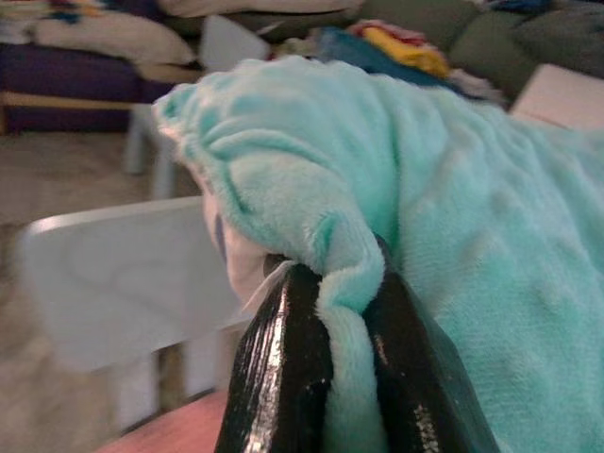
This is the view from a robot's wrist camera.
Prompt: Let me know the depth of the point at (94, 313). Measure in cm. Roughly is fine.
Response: 41 cm

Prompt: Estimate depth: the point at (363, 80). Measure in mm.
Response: 144 mm

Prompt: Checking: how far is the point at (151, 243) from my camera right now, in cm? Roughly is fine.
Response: 41 cm

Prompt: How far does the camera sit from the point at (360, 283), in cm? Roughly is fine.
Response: 7 cm

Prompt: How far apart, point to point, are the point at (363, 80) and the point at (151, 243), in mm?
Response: 337 mm

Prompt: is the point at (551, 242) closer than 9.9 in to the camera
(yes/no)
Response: yes

